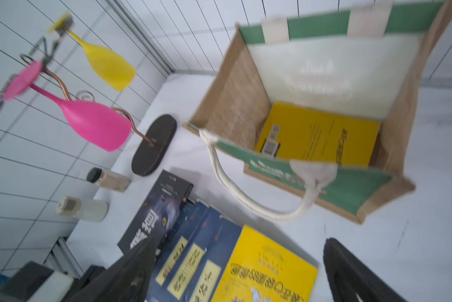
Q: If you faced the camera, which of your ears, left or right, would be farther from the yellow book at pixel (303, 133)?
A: right
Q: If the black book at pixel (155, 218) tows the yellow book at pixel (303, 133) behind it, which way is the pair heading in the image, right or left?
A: left
